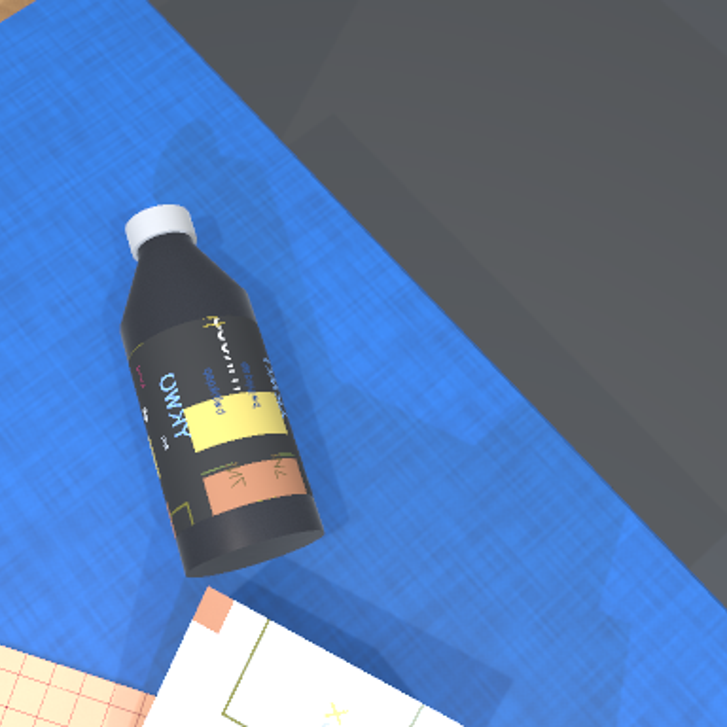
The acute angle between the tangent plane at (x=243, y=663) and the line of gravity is 59 degrees.
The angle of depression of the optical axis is 70 degrees.
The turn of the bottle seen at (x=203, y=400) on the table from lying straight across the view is 71 degrees.
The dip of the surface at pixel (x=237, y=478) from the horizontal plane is 2 degrees.
